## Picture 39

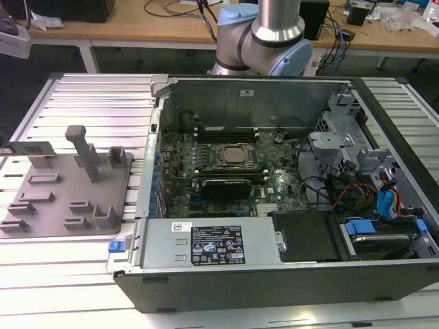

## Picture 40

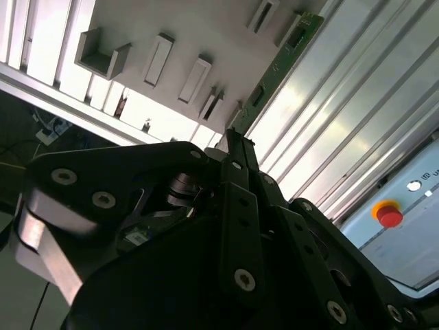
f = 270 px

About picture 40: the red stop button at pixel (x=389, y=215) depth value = 355mm
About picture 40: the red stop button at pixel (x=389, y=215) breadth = 33mm
